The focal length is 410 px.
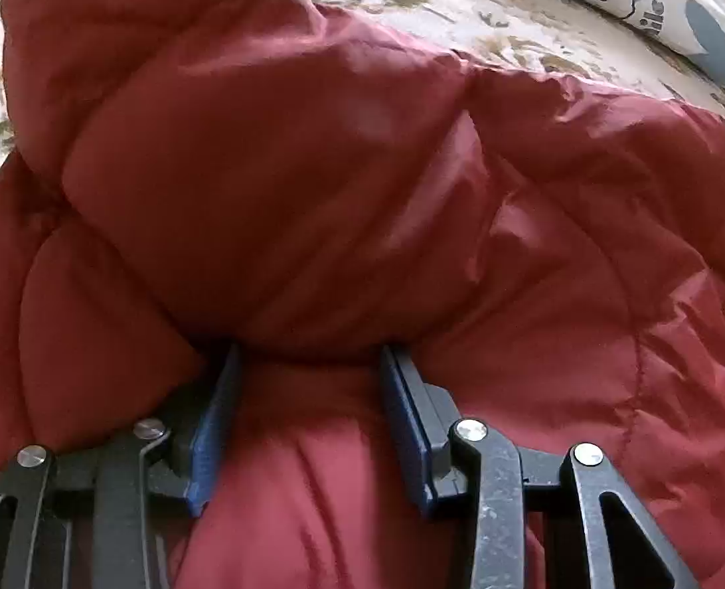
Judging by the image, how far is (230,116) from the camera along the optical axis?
0.076 m

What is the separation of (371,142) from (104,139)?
61 millimetres

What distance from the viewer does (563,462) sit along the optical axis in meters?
0.075

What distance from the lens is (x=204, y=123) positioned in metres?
0.075

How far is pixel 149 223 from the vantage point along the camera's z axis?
82mm

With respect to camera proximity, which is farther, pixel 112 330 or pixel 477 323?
pixel 477 323

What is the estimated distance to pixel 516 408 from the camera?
0.368 feet

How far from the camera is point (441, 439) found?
0.079 m

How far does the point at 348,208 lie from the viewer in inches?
3.64

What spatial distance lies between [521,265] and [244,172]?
0.082 metres

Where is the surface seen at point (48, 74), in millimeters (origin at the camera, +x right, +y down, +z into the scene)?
(-74, -51, 65)

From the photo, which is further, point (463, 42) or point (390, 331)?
point (463, 42)

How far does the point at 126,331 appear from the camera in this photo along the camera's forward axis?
83 mm

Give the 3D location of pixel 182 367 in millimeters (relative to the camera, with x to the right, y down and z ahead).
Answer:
(-41, 18, 88)

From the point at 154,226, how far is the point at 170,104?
28 millimetres

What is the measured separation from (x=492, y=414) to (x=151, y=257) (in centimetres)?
10.1
